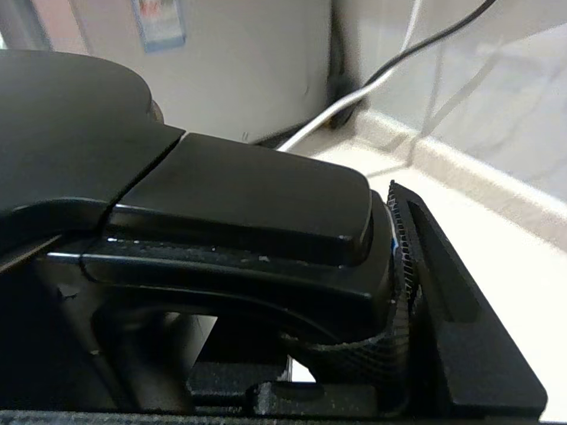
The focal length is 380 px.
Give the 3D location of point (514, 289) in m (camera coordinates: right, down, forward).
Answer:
(0.233, 0.078, 0.364)

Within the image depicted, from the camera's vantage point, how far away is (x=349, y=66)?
0.576 m

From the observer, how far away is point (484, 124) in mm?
438

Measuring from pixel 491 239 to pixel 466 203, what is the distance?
65mm

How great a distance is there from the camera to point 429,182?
512 millimetres

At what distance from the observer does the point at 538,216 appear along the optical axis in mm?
409

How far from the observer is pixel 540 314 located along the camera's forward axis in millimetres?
338

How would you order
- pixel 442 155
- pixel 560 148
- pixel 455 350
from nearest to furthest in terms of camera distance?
pixel 455 350 < pixel 560 148 < pixel 442 155

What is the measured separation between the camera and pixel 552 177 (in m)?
0.393

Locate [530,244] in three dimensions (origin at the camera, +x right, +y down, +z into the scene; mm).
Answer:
(280, 36, 409)

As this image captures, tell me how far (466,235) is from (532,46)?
0.682 ft

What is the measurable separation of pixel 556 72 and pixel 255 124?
34.9cm

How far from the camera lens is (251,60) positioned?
1.524 feet

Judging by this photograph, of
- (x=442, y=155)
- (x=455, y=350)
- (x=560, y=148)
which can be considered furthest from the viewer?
(x=442, y=155)

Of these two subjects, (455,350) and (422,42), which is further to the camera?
(422,42)

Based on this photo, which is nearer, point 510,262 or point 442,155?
point 510,262

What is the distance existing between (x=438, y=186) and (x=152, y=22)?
388mm

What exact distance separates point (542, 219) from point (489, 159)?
3.69 inches

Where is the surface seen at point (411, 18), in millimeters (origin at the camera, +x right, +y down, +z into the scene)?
(155, -234, 446)

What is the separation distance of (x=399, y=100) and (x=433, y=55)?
0.087 m

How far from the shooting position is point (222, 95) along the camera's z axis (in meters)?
0.466

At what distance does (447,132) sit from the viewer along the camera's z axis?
1.594ft
